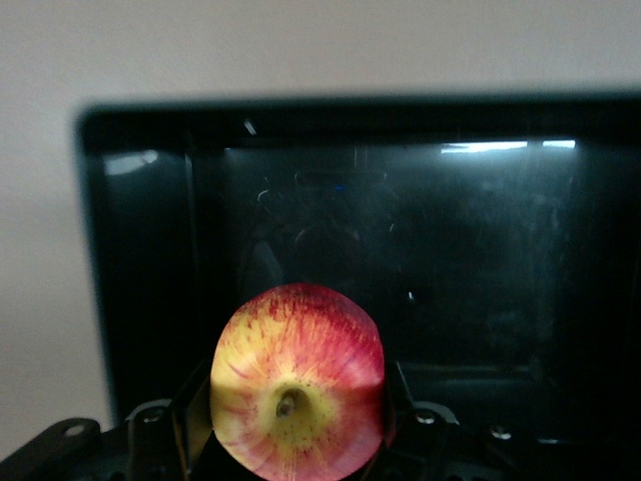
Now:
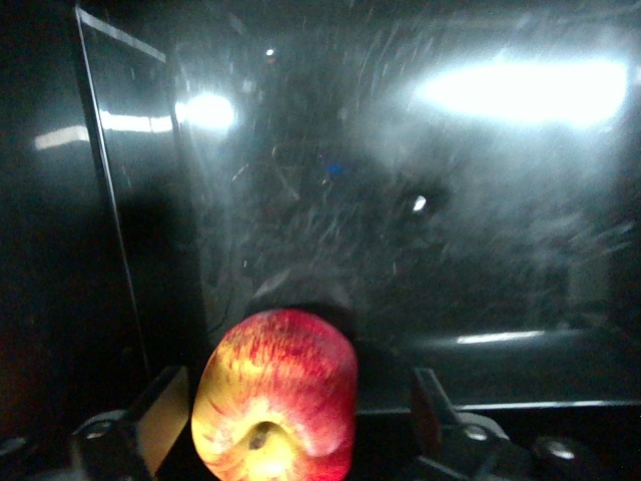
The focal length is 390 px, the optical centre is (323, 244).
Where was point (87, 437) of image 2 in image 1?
on the gripper
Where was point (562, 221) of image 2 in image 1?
[504, 315]
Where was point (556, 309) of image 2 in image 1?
[498, 372]
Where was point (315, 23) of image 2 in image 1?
[349, 178]
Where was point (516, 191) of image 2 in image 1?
[474, 294]
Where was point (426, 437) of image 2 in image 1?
on the gripper
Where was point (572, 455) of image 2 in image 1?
on the gripper
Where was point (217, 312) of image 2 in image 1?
hidden
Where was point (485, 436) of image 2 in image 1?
on the gripper
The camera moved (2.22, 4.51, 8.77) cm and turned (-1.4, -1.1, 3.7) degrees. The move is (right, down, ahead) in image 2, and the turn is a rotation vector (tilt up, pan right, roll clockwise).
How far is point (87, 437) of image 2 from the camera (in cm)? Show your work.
In image 1: it moves with the camera, so can't triangulate
Depth ~ 10.3 cm
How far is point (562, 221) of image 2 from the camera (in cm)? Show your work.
In image 1: (504, 315)
Lens distortion: small
Without the rotation = (504, 315) rotated by (1.4, 1.1, -3.7) degrees = (516, 294)
Shift in y = 294 - 221 = 73 px
Pixels from centre = 294 - 244 = 50 px
Depth = (focal length * move down - pixels from centre * move ahead) / shift = (390 * 4.51 - 50 * 8.77) / 73 = (1758.9 - 438.5) / 73 = 1320.4 / 73 = 18.1 cm
